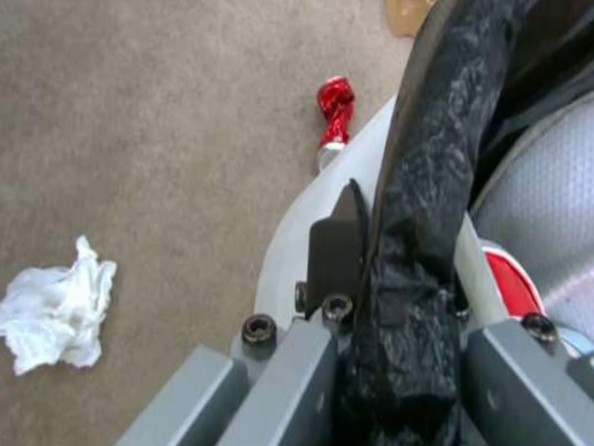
Query: Please report the distance between the lens and the spot at x=242, y=177. [m]
Result: 0.526 metres
Query: How far back from the tissue at x=53, y=315 is the spot at x=218, y=181 along the optical axis, in m?
Result: 0.117 metres
Query: Any idea how far the spot at x=134, y=118 is from the tissue at x=53, y=315, in m?
Result: 0.201 metres
Query: Distance, the spot at x=157, y=224 to the spot at x=218, y=181, in m?
Result: 0.083 metres
Query: The spot at x=40, y=220 is it farther from camera than the spot at x=136, y=113? Write 1 for yes and 0 for no.
Result: 0
Query: Where along the depth axis is the spot at x=157, y=224, counting from the camera, in m?
Result: 0.477 metres
Query: Please tell me the depth of the spot at x=297, y=45 as seen from the camera. [m]
Result: 0.627 metres
Query: What's the depth to the spot at x=134, y=118, in m?
Result: 0.512 metres
